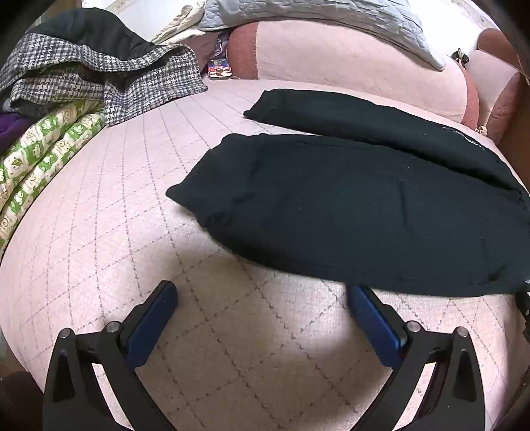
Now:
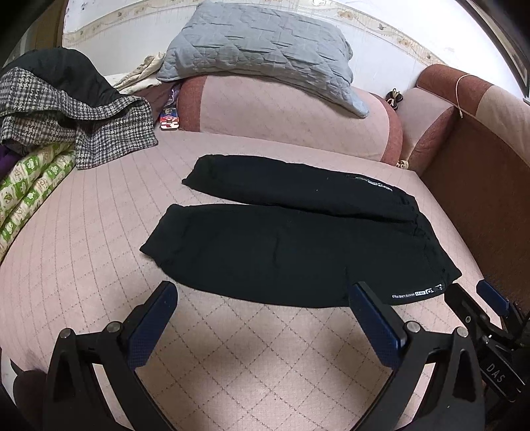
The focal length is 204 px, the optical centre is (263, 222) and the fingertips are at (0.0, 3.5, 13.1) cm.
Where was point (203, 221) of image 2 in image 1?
[282, 157]
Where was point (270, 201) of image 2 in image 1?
[375, 137]
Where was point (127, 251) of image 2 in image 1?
[152, 206]
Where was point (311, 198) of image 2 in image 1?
[423, 140]
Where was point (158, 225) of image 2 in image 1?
[207, 157]
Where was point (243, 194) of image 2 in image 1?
[335, 128]
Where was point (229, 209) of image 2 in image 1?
[321, 142]
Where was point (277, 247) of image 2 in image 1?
[406, 200]
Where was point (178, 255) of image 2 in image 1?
[242, 206]
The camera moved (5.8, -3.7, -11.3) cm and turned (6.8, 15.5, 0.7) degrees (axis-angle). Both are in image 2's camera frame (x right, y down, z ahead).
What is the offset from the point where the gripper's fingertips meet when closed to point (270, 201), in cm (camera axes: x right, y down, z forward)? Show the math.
In image 1: (375, 137)
Lens distortion: too large to triangulate
Estimated depth ≈ 34.4 cm
Right of the camera = (x − centre x) × depth / focal length = (270 − 263) × 34.4 / 204 = 1.2 cm
Down from the camera = (y − centre y) × depth / focal length = (201 − 222) × 34.4 / 204 = -3.5 cm
Offset = (right, down, depth) − fingertips = (1.2, -3.5, 34.4) − (0.0, 3.5, 13.1) = (1.2, -7.0, 21.3) cm
Would closing now pinch that exact spot? no
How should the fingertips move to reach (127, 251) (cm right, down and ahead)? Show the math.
In image 1: (152, 206)
Lens distortion: too large to triangulate
Estimated depth ≈ 23.6 cm
Right of the camera ≈ -19.1 cm
Down from the camera ≈ 4.0 cm
Offset = (right, down, depth) − fingertips = (-19.1, 4.0, 23.6) − (0.0, 3.5, 13.1) = (-19.1, 0.5, 10.5) cm
Would closing now pinch that exact spot? no
